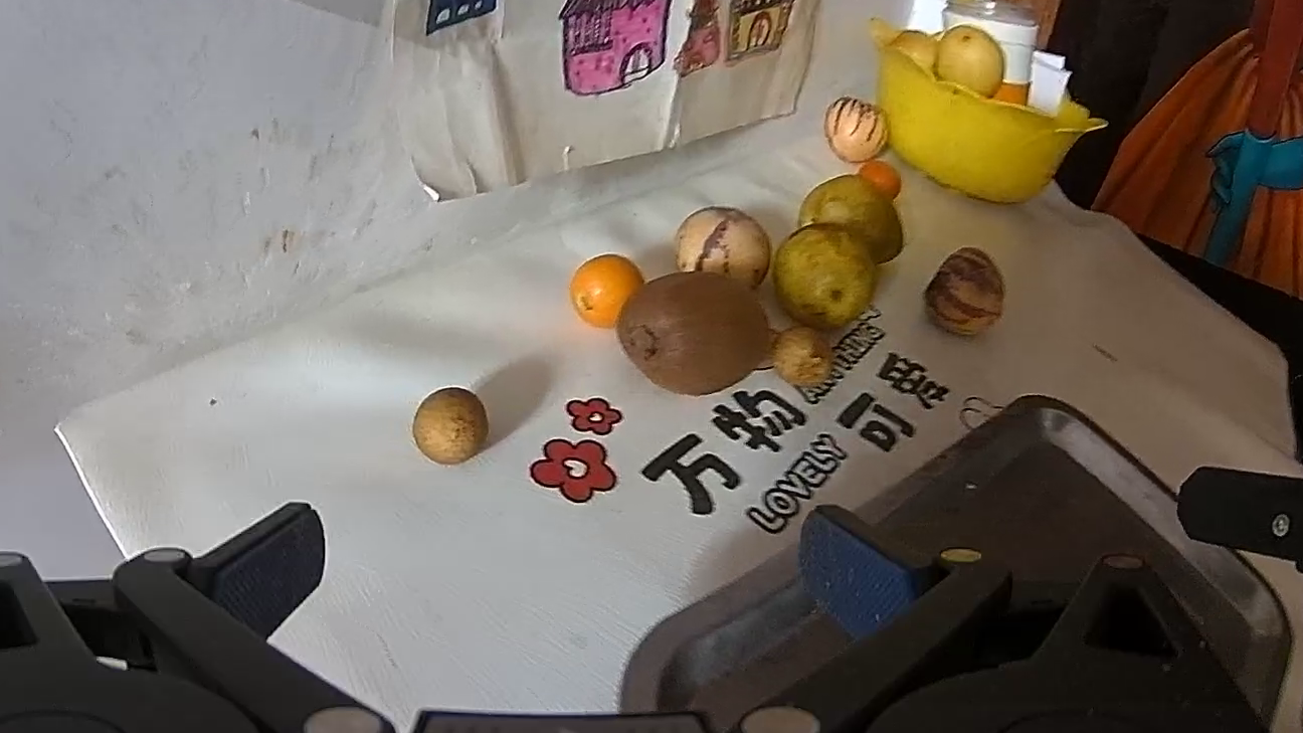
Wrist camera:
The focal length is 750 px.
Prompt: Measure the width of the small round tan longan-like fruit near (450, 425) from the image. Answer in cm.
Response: 2.8 centimeters.

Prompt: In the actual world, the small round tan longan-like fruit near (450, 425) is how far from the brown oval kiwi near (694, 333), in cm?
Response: 10.3 centimeters.

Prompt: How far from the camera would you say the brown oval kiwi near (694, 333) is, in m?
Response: 0.292 meters.

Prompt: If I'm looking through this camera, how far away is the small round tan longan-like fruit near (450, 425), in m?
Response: 0.258 meters.

